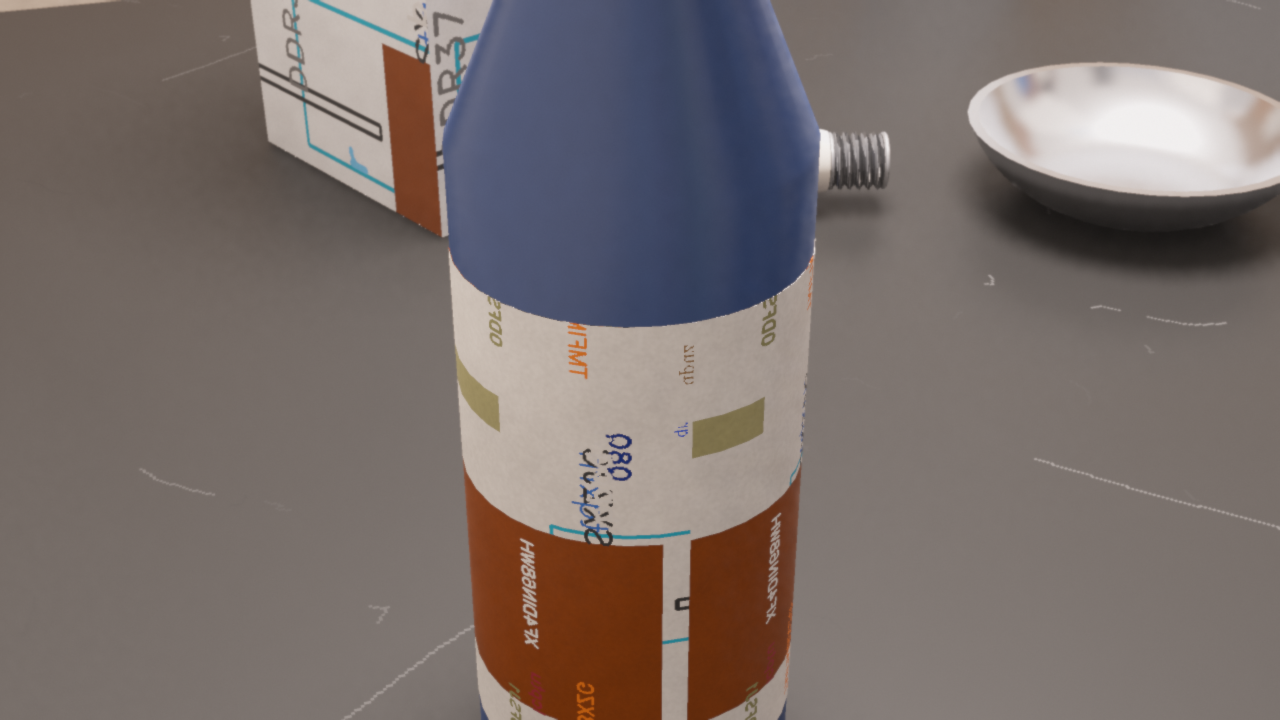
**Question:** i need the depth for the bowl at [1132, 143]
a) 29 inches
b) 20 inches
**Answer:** b

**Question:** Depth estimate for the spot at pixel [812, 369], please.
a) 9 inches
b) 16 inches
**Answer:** b

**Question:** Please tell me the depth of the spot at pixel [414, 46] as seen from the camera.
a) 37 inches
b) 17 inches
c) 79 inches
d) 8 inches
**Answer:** b

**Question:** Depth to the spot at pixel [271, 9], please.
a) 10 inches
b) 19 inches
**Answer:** b

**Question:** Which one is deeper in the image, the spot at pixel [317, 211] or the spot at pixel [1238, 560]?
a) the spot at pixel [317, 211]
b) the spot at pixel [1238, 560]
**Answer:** a

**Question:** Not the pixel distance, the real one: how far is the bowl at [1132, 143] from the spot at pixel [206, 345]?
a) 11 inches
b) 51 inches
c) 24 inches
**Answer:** a

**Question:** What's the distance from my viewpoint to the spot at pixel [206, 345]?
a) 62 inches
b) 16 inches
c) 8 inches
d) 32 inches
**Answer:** b

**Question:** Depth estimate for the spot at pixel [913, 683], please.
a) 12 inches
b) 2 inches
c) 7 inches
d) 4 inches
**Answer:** a

